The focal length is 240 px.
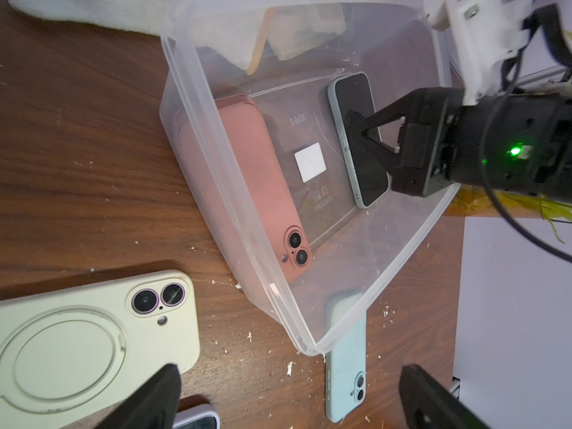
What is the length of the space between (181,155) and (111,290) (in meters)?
0.10

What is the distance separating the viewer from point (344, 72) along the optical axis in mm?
313

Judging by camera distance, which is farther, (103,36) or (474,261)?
(474,261)

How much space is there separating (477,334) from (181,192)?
0.77m

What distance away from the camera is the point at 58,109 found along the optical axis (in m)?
0.15

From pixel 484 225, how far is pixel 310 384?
607 millimetres

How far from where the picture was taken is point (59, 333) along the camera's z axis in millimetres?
136

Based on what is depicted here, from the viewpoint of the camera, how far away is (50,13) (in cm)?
14.1

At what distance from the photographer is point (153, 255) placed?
0.18m

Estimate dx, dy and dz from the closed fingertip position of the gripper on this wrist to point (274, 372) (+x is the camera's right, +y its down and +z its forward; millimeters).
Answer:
(-13, 98, 150)

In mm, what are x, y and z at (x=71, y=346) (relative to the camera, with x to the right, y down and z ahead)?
(-128, 74, 139)

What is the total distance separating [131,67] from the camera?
0.556ft

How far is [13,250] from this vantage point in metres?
0.13

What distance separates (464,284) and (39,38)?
831mm

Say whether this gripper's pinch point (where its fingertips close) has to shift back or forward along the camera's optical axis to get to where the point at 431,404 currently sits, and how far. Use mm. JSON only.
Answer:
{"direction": "back", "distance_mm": 23}

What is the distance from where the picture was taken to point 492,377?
0.57 metres

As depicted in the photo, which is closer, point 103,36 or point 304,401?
point 103,36

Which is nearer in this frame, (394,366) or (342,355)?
(342,355)

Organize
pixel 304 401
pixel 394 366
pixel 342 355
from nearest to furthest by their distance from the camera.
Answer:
pixel 304 401 → pixel 342 355 → pixel 394 366

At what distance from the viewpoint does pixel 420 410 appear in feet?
0.24

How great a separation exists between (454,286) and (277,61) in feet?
2.10

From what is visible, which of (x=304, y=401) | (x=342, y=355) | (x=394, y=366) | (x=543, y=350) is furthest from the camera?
(x=543, y=350)

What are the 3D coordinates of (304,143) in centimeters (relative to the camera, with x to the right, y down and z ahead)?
(2.1, -7.2, 27.1)

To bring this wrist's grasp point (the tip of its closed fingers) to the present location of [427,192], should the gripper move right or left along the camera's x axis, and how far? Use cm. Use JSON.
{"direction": "right", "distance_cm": 10.3}

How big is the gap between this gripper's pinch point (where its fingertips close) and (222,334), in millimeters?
136

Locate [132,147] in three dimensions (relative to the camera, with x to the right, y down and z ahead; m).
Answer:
(-0.106, -0.042, 0.169)

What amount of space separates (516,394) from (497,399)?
4.4cm
